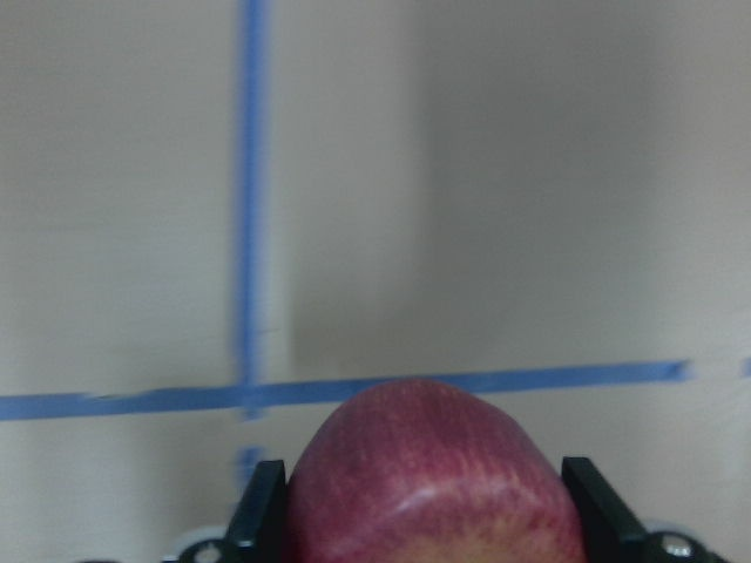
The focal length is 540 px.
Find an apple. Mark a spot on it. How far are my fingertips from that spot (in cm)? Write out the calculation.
Where the fingertips would meet: at (420, 478), depth ≈ 16.0 cm
Apple: at (418, 474), depth ≈ 11.9 cm
Forward = object depth − fingertip depth = 11.9 − 16.0 = -4.1 cm
Right of the fingertips ≈ -0.4 cm
Down from the fingertips ≈ -1.6 cm
Straight-line distance = √(forward² + right² + down²) = √((-4.1)² + (-0.4)² + (-1.6)²) = 4.4 cm
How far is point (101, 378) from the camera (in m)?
0.22
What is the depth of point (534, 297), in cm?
23.8
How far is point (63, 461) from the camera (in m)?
0.22
